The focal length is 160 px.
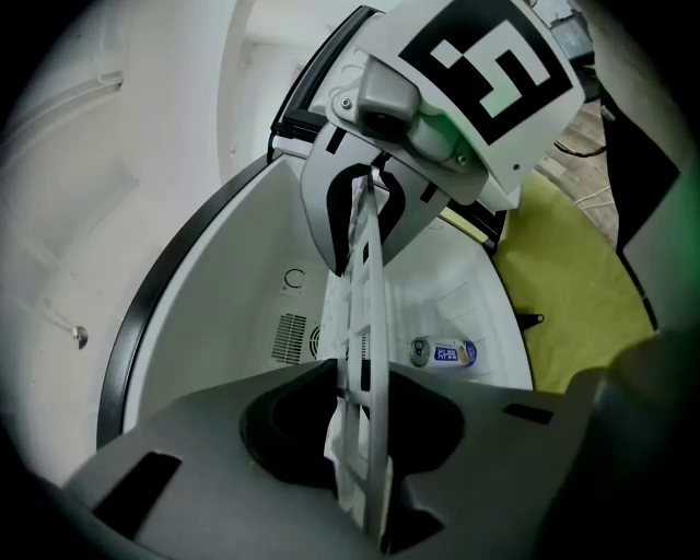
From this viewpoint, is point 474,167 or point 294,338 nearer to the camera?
point 474,167

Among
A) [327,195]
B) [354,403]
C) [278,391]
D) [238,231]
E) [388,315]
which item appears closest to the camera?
[278,391]

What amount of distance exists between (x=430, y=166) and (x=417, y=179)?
1.1 cm

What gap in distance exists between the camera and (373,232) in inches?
4.47

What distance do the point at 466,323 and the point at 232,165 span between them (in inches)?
91.02

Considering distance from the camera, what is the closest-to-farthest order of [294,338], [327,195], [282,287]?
[327,195], [294,338], [282,287]

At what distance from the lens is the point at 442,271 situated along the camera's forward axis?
0.36 metres

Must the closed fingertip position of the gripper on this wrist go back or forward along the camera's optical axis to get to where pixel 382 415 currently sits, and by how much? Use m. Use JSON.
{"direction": "back", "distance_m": 0.052}

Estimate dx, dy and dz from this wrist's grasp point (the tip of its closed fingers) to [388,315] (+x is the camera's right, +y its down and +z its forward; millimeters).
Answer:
(79, 30, 259)

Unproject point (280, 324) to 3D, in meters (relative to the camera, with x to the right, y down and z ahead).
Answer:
(-0.125, 0.080, 0.274)

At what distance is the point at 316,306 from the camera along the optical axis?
31.7 cm

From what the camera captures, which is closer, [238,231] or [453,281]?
[238,231]

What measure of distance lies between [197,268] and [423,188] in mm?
156

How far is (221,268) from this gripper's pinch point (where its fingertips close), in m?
0.13

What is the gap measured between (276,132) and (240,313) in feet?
0.79

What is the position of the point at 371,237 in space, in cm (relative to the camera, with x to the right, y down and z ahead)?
(1.4, -2.9, 11.2)

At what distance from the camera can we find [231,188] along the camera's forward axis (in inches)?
4.85

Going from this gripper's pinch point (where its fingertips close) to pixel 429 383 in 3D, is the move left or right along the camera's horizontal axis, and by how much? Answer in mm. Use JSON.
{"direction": "right", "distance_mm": 27}

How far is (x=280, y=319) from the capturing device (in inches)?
10.95

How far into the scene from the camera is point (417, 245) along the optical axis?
0.31 metres

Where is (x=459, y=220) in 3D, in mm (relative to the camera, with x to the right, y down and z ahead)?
(212, -115, 278)

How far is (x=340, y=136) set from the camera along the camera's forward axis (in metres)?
0.08

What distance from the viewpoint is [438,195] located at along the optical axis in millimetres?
91

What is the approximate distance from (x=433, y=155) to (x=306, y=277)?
31.1 centimetres

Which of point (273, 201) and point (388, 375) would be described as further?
point (273, 201)

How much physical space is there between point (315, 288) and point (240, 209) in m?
0.23

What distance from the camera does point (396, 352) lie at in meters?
0.33
